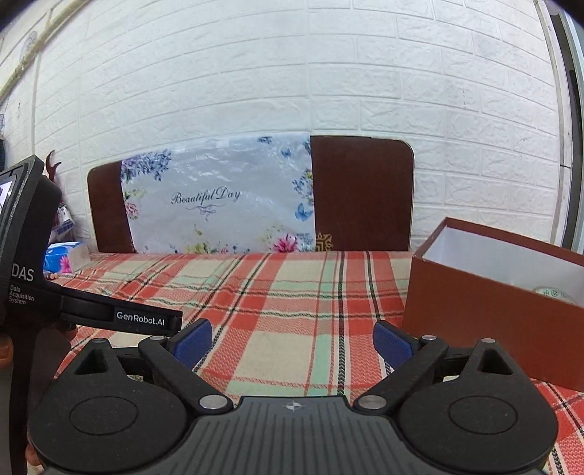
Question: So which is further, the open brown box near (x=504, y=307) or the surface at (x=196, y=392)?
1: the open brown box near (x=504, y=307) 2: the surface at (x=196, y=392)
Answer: 1: the open brown box near (x=504, y=307)

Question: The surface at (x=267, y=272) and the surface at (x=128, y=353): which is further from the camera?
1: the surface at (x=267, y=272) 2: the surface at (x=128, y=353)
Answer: 1: the surface at (x=267, y=272)

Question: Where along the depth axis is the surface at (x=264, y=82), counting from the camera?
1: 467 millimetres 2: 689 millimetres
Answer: 1: 467 millimetres

